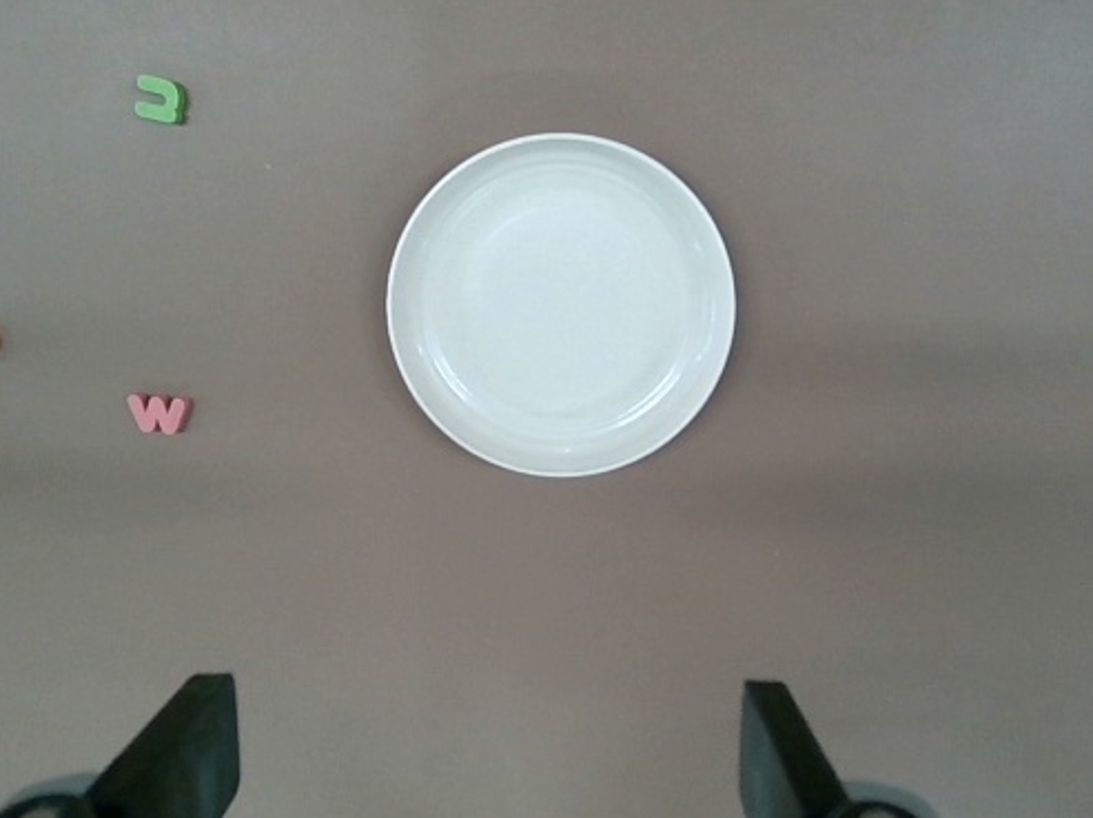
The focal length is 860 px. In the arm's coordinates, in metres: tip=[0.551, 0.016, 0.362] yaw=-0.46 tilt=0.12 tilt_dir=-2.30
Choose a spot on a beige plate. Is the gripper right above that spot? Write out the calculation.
Beige plate: at (559, 304)
Going straight down, the gripper lands at: (548, 345)
Error right in the image ≈ 0.007 m
Error up in the image ≈ 0.025 m
Image right, in the arm's axes = (cos(yaw), sin(yaw)) = (cos(-0.46), sin(-0.46)) = (0.896, -0.444)
Image up, in the arm's axes = (-sin(yaw), cos(yaw)) = (0.444, 0.896)
Move = error right * image right + error up * image up = 0.007 * (0.896, -0.444) + 0.025 * (0.444, 0.896) = (0.017, 0.019) m
Goal = tip + move = (0.551, 0.016) + (0.017, 0.019) = (0.568, 0.035) m
Length of the move = sqrt(0.017^2 + 0.019^2) = 0.025 m
Lined up (within 0.02 m)? 0.025 >= 0.02, so no
